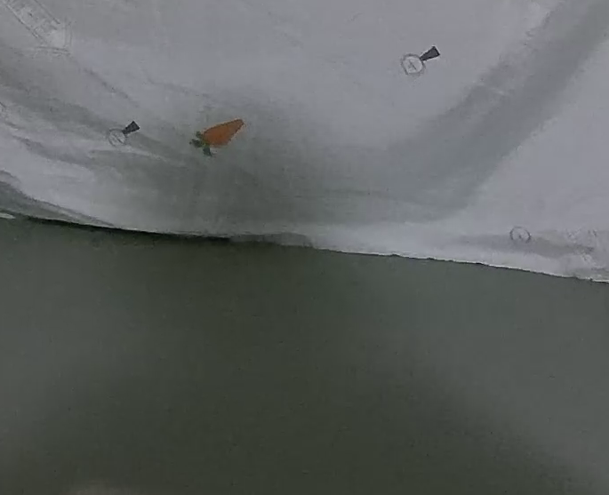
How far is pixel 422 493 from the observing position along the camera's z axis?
0.50 m

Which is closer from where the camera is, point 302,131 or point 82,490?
point 82,490

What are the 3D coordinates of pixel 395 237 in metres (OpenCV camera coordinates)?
(0.125, -0.015, 0.918)

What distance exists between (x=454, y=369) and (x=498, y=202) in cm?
31.7

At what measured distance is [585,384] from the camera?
26.77 inches

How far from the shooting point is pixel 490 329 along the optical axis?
764mm

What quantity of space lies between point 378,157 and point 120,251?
0.36 metres

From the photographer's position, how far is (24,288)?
2.423ft

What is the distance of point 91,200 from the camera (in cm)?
88.3

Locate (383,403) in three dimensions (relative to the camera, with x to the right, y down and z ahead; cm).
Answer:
(7.6, 14.4, 61.1)

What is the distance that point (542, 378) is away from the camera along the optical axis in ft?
2.24

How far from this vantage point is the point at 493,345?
0.73 meters

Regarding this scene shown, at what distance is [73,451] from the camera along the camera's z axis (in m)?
0.50

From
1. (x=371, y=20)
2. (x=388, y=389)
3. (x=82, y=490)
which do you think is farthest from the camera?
(x=371, y=20)

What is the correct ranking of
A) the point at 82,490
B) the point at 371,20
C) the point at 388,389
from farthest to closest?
the point at 371,20 > the point at 388,389 > the point at 82,490

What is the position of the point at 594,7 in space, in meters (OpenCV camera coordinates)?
(0.388, -0.332, 0.792)

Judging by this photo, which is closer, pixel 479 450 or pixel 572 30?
pixel 479 450

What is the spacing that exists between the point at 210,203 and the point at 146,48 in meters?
0.22

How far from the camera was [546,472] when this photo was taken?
0.54 metres

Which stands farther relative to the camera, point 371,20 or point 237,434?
point 371,20

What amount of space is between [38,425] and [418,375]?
0.37 meters

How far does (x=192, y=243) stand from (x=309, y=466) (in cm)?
44.1

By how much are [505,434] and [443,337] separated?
0.548 ft
